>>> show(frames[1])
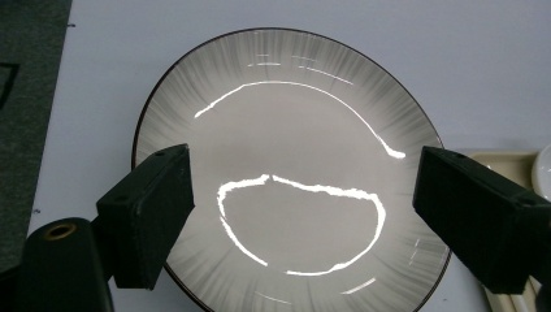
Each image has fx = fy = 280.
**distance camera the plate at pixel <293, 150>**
189 mm

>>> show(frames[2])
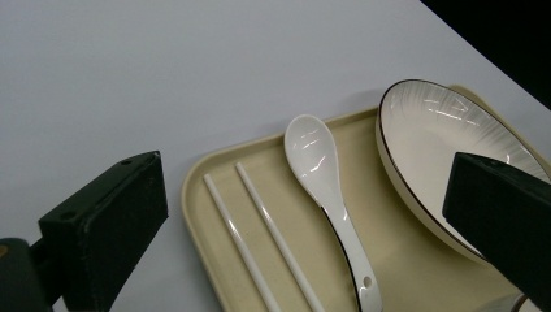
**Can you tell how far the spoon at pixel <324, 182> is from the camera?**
195 mm

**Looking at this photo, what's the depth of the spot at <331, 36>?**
344 mm

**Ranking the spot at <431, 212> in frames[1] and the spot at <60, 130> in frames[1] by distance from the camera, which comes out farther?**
the spot at <60, 130> in frames[1]

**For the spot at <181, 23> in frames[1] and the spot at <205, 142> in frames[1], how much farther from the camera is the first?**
36 mm

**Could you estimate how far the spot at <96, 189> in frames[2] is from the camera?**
64 mm

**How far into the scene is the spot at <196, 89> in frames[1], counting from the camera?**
167 mm

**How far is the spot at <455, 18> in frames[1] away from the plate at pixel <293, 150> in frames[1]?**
267 mm

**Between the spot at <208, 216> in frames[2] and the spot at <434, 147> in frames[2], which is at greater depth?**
the spot at <434, 147> in frames[2]

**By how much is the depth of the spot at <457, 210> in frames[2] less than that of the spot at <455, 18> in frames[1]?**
220 mm

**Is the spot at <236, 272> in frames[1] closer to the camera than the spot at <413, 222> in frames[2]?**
yes

